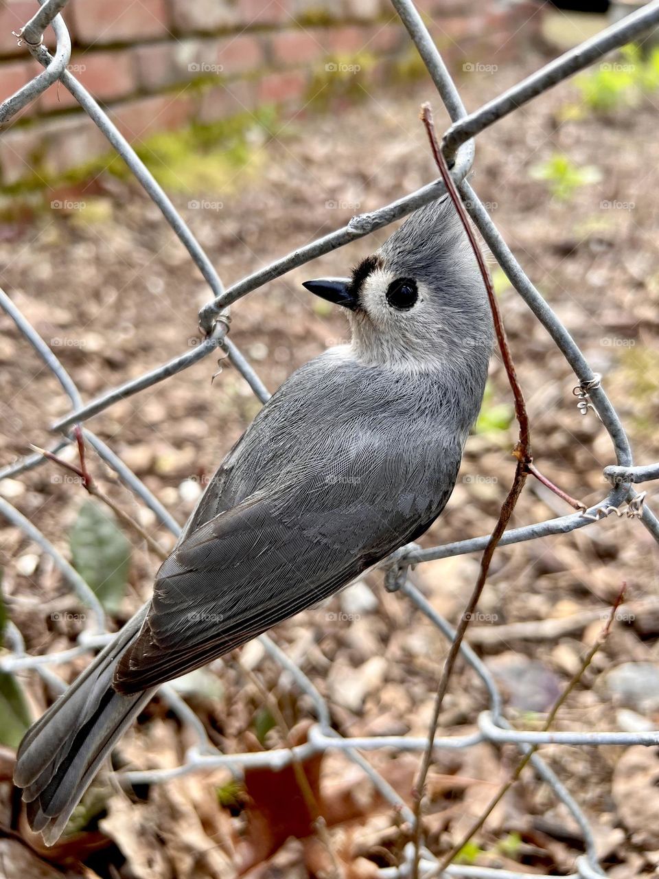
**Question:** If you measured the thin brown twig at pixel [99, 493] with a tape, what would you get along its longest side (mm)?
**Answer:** 35 millimeters

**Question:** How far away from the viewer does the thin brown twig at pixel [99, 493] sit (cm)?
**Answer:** 25.1 centimeters

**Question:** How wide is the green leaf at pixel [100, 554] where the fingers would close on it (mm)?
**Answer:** 13 millimeters

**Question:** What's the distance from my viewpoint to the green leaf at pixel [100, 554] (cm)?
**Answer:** 28.4 centimeters

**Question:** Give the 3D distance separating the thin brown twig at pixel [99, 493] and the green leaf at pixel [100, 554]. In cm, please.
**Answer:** 3.6 centimeters

